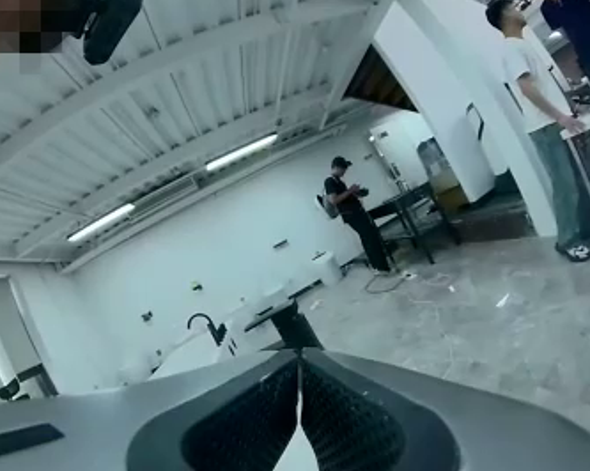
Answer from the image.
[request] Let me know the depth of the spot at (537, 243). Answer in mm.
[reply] 1761 mm
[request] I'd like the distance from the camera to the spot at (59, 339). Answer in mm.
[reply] 3341 mm
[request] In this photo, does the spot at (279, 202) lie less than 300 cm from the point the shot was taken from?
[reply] No
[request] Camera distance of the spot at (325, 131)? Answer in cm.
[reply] 462.8 cm
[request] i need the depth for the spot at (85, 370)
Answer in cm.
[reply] 353.2 cm
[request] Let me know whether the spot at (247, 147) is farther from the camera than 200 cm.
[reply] Yes
